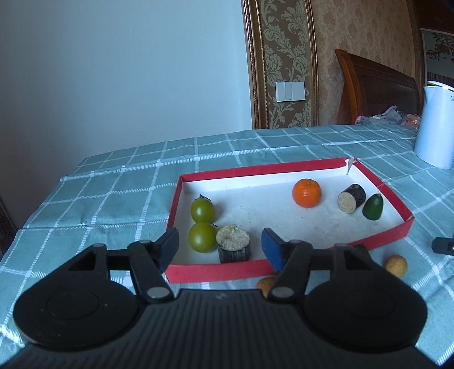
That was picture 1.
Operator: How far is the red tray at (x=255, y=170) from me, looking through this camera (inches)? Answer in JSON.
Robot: {"value_in": 13.6}
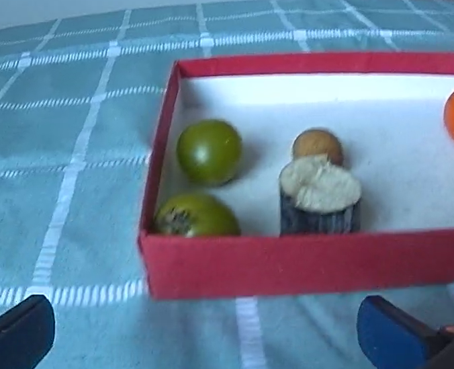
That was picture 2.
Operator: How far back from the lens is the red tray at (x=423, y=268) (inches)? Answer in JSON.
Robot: {"value_in": 7.2}
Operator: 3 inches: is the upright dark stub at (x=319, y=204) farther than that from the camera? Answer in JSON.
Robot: {"value": true}
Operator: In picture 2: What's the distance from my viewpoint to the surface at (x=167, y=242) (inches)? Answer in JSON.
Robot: {"value_in": 6.9}
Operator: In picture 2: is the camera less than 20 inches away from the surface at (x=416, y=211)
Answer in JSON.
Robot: {"value": true}
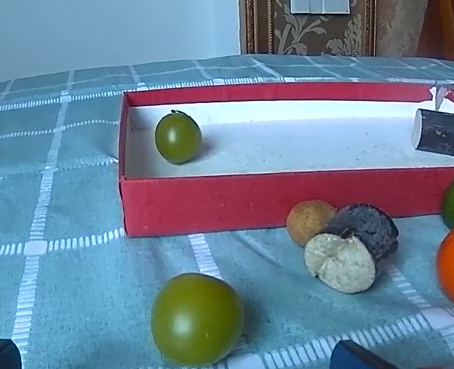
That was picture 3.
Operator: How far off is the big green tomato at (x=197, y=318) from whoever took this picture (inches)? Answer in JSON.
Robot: {"value_in": 6.1}
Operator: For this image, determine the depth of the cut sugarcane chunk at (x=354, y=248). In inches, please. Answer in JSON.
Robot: {"value_in": 7.6}
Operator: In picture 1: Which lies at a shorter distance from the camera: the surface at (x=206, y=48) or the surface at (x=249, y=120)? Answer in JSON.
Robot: {"value": "surface at (x=206, y=48)"}
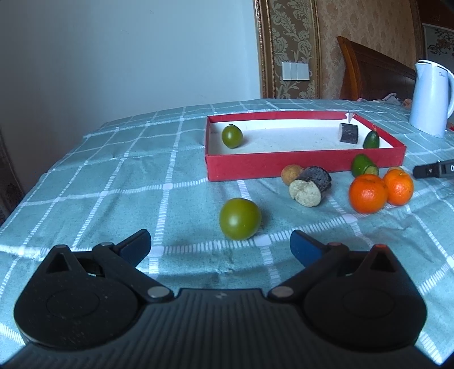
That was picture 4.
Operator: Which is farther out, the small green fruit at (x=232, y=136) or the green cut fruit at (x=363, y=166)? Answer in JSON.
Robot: {"value": "small green fruit"}
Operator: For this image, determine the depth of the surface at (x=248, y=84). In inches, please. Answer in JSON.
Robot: {"value_in": 35.7}
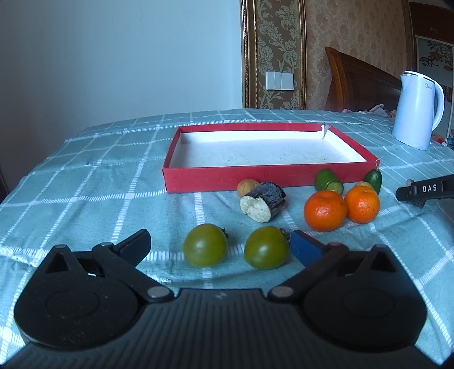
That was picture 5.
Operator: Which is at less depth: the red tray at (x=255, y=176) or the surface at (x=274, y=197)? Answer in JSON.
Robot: {"value": "surface at (x=274, y=197)"}
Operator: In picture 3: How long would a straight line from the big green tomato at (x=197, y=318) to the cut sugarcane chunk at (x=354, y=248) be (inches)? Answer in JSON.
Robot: {"value_in": 3.0}
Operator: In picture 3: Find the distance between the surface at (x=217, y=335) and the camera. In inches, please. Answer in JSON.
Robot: {"value_in": 6.2}
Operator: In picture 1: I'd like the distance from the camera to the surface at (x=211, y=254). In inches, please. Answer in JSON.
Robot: {"value_in": 9.0}
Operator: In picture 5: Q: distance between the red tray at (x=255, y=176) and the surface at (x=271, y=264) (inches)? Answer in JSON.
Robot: {"value_in": 4.7}
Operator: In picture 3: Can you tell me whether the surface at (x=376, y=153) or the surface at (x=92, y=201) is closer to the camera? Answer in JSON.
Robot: {"value": "surface at (x=92, y=201)"}
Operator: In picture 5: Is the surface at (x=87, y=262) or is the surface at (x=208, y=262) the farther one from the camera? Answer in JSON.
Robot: {"value": "surface at (x=208, y=262)"}
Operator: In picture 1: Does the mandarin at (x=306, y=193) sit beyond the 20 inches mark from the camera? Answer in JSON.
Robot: {"value": false}
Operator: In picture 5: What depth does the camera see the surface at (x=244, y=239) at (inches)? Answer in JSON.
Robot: {"value_in": 7.3}
